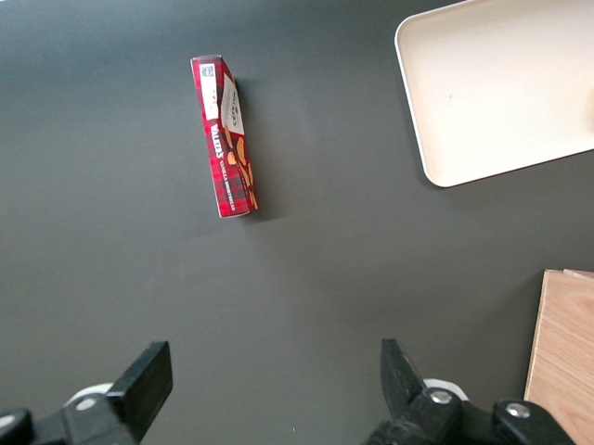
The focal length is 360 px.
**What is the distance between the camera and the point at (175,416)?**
629 millimetres

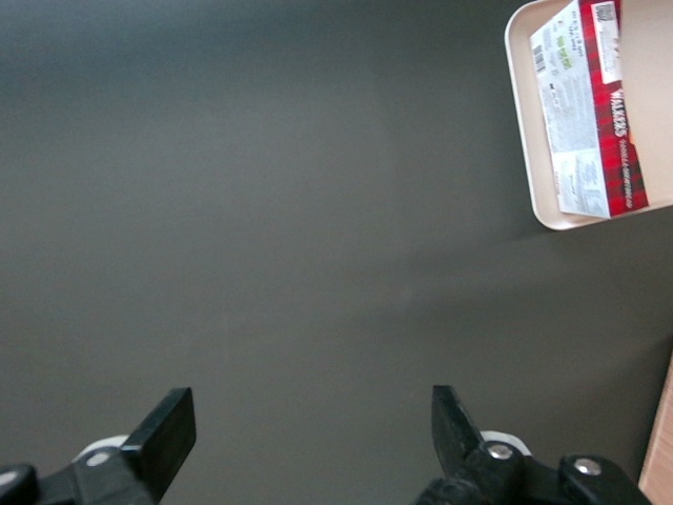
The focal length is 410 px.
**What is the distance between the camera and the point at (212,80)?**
499 millimetres

